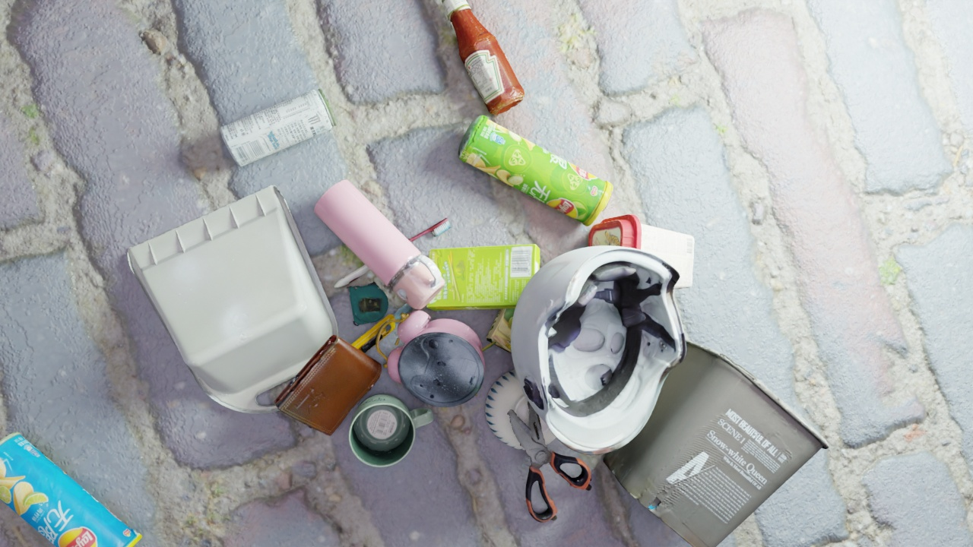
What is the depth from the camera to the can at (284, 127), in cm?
95.0
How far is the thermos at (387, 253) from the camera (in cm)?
93.7
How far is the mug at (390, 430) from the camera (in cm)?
93.5
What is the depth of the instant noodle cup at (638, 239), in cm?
99.6
